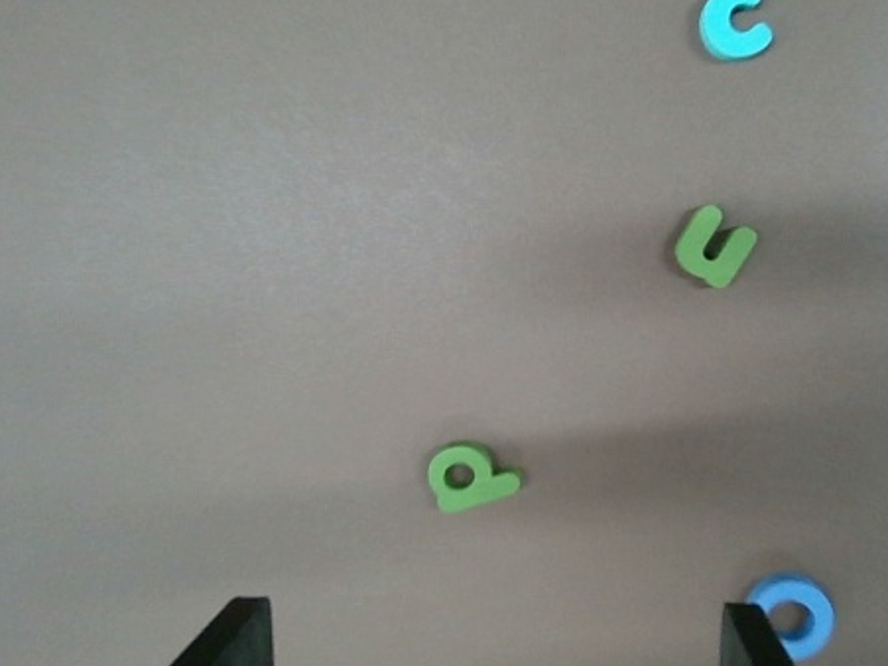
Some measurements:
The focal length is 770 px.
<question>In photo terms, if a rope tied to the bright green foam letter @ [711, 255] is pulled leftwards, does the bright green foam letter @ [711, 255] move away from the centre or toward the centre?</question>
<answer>toward the centre</answer>
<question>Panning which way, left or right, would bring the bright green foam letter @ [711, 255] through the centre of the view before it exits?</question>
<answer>right</answer>
